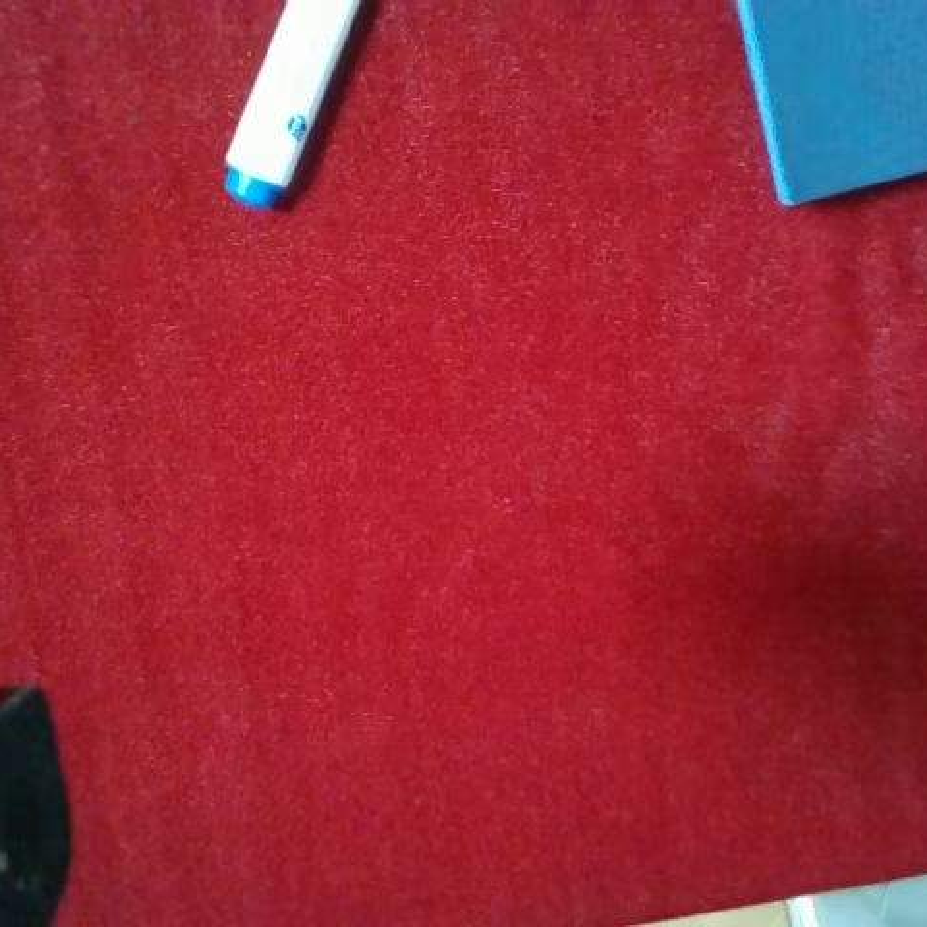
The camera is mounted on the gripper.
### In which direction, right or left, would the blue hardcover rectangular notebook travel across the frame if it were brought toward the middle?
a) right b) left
b)

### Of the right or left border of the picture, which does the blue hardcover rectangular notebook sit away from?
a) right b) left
b)

